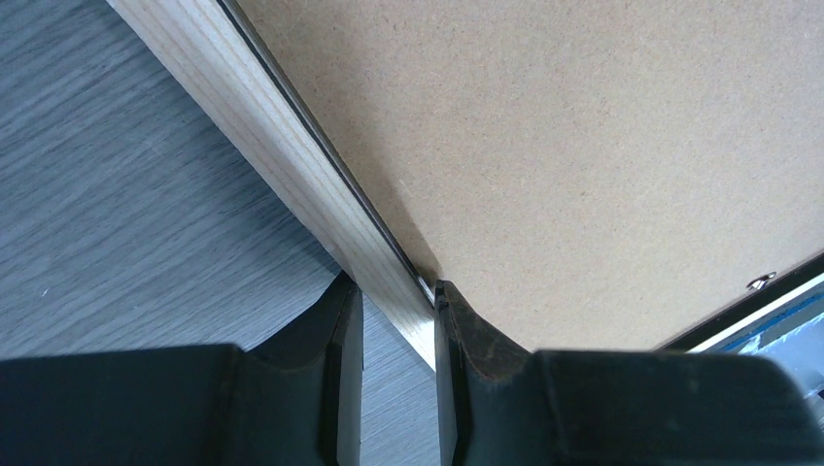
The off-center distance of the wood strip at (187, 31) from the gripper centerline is 4 cm left.
